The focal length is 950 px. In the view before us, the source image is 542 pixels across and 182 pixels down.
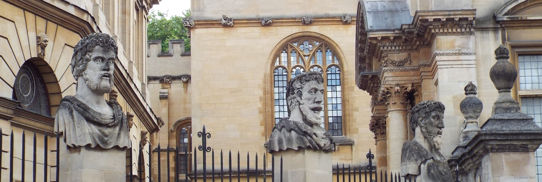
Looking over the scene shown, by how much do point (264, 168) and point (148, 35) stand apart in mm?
54645

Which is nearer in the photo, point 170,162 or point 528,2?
point 528,2

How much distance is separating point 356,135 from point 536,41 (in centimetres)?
1715

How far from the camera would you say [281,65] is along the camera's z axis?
41.3 meters

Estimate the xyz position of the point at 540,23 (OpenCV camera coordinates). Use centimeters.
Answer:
(681, -169, 2383)

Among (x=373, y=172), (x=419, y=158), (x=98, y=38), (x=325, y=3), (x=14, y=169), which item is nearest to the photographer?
(x=98, y=38)

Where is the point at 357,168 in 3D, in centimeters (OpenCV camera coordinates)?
(362, 324, 3956)

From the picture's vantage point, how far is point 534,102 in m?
23.9

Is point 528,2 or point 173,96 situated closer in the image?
point 528,2

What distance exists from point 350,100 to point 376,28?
15.5 meters

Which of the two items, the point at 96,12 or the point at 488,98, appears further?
the point at 96,12

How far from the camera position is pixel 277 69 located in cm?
4128

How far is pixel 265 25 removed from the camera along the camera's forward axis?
134 ft

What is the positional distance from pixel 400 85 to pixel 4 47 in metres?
10.6

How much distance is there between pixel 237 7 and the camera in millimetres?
40719

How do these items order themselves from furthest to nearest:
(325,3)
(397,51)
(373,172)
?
(325,3) → (373,172) → (397,51)

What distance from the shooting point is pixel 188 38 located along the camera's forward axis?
198ft

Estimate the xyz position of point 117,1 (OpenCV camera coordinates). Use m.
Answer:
(-5.26, -3.07, 32.47)

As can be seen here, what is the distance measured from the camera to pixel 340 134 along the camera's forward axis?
40.9 metres

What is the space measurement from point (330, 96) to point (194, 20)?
6839mm

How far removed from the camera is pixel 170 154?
45844mm

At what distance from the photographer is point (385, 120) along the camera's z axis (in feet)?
98.1

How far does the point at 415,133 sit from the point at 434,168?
80 centimetres
